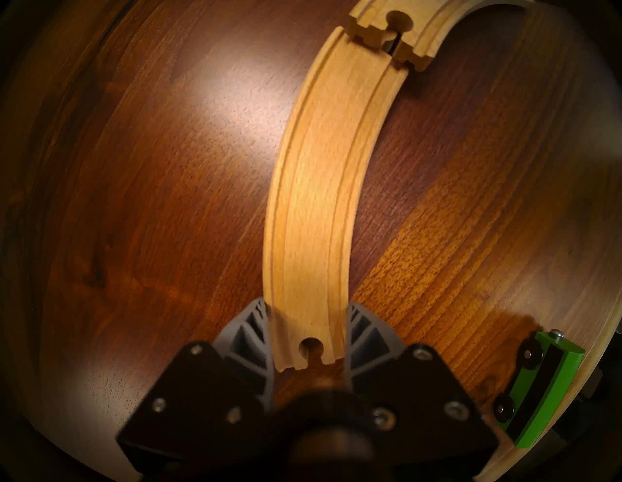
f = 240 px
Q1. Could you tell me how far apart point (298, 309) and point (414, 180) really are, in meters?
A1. 0.085 m

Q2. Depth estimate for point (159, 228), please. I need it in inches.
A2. 4.6 in

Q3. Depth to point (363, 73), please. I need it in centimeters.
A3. 9.8 cm

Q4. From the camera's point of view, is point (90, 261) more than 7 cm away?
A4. yes

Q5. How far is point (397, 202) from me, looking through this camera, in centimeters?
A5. 11.6 cm

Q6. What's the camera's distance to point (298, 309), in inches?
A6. 4.4 in

